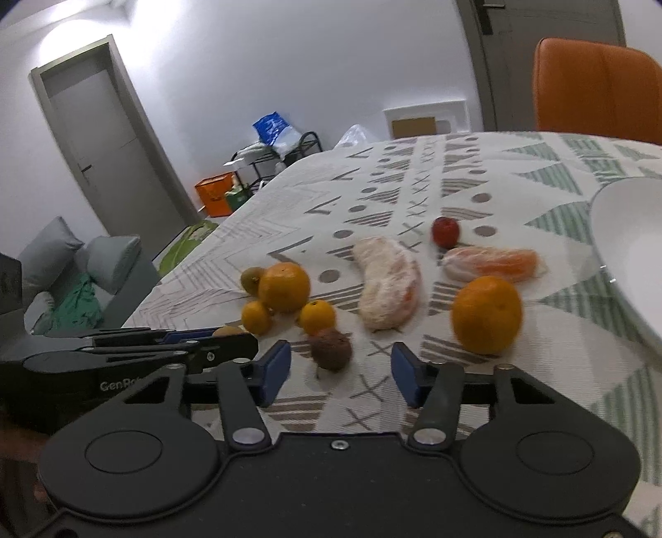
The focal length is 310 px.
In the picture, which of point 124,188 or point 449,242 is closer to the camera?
point 449,242

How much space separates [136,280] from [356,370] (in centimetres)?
152.2

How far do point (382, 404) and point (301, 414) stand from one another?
0.155 feet

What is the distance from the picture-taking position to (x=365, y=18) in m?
1.189

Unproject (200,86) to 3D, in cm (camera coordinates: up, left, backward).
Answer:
(136.7, 102.2, -180.0)

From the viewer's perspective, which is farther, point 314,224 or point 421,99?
point 421,99

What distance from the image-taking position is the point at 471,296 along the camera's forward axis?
0.149 m

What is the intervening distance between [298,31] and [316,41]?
0.436 ft

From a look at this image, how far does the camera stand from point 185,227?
8.634 feet

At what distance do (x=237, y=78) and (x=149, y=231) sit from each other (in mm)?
1458

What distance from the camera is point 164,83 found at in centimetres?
185.4

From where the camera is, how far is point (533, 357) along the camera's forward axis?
0.141m

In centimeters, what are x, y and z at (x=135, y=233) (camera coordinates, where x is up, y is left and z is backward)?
(32.7, 169.7, -214.5)

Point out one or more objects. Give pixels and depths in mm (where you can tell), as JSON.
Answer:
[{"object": "kiwi", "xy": [229, 330]}, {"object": "small dark red fruit", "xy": [331, 349], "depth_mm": 174}]

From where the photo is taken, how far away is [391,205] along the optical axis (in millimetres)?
301

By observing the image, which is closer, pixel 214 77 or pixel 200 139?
pixel 214 77

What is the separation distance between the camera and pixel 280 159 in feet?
5.726

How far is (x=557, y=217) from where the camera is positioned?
0.686ft
